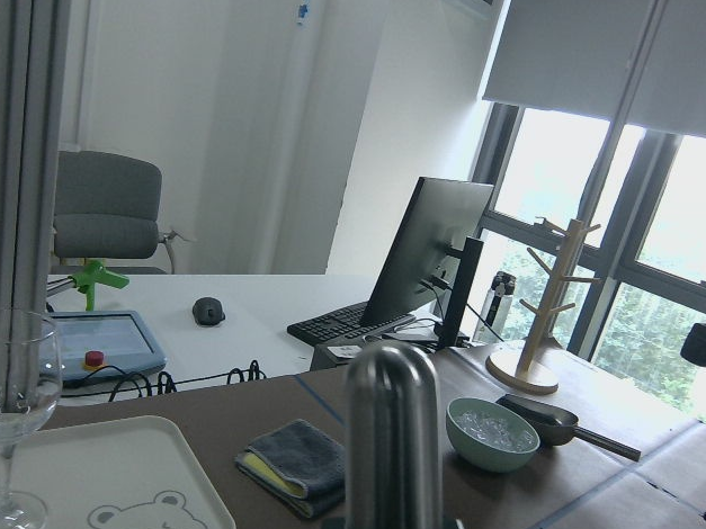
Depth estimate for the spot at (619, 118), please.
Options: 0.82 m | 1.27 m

1.27 m

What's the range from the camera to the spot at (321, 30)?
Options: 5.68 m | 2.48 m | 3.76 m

2.48 m

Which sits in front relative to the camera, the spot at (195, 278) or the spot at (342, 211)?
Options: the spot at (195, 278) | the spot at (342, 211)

the spot at (195, 278)

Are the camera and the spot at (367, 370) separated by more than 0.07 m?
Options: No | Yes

Yes

